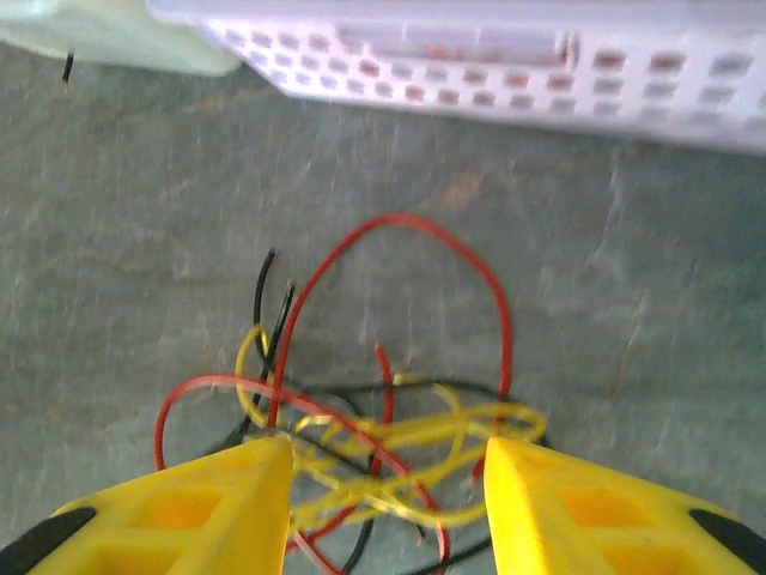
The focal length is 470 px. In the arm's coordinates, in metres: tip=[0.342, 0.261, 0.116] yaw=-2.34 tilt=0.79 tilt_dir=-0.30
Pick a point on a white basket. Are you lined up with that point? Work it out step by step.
White basket: pixel (666, 71)
Going straight down, the gripper lands at: (491, 429)
Offset right in the picture ~ 0.065 m
Offset up in the picture ~ 0.099 m
Picture right, in the arm's axes = (cos(yaw), sin(yaw)) = (cos(-2.34), sin(-2.34)) = (-0.696, -0.718)
Picture up, in the arm's axes = (-sin(yaw), cos(yaw)) = (0.718, -0.696)
Move = offset right * picture right + offset up * picture up = 0.065 * (-0.696, -0.718) + 0.099 * (0.718, -0.696) = (0.026, -0.116) m
Goal = tip + move = (0.342, 0.261) + (0.026, -0.116) = (0.368, 0.145) m
Length of the move = sqrt(0.026**2 + (-0.116)**2) = 0.119 m
Lined up (within 0.02 m)? 0.119 >= 0.02, so no
